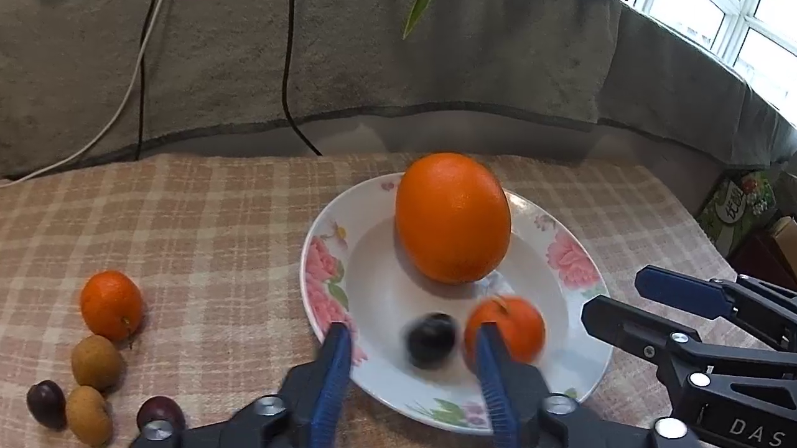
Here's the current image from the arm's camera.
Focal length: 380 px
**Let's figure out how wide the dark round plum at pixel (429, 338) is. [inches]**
1.0 inches

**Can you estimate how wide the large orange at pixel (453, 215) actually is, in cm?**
6.4 centimetres

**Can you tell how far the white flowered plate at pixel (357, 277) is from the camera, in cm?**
20.7 centimetres

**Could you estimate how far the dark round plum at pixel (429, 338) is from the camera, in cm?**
17.7 centimetres

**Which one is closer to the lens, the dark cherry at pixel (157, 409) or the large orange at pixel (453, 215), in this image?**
The dark cherry

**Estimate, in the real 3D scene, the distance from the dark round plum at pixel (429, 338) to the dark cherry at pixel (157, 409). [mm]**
132 millimetres

